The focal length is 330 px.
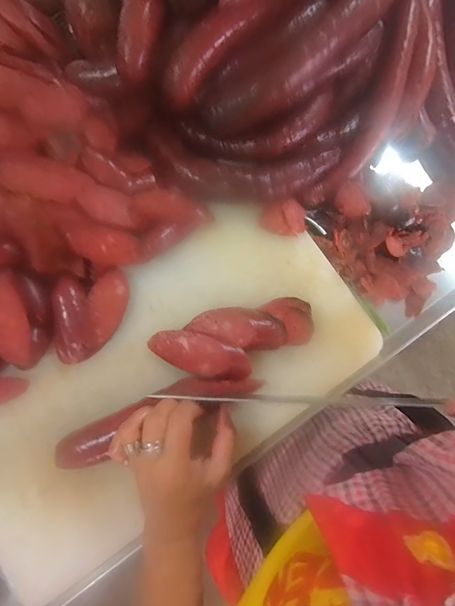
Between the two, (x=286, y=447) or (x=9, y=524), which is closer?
(x=9, y=524)

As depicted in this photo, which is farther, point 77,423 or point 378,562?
point 77,423

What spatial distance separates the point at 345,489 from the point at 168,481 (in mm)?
133

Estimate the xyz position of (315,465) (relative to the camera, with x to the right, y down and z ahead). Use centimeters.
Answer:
(8.4, 15.4, 31.5)

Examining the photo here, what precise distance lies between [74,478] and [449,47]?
698 mm

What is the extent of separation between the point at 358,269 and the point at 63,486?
39.3 cm

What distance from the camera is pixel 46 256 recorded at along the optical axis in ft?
1.07

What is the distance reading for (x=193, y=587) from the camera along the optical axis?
0.27 metres

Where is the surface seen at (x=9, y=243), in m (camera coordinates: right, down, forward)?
(-0.201, -0.055, 0.306)

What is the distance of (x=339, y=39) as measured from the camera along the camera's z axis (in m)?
0.33

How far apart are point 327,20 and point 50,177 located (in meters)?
0.30

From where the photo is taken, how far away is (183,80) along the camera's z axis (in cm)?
33.0

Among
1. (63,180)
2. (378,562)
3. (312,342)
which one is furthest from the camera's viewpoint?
(312,342)

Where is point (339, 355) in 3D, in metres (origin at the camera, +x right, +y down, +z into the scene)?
(0.124, 0.059, 0.369)

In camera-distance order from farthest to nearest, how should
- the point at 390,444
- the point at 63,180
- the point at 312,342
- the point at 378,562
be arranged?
the point at 312,342
the point at 63,180
the point at 390,444
the point at 378,562

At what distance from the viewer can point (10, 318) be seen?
31.2 centimetres

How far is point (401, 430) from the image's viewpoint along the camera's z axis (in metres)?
0.32

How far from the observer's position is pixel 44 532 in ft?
1.05

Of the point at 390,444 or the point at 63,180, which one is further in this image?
the point at 63,180

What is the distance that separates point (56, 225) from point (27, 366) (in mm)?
145

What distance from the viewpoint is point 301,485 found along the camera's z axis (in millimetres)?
317

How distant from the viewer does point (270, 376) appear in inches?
14.61

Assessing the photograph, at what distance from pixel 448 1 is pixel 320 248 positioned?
1.273 ft
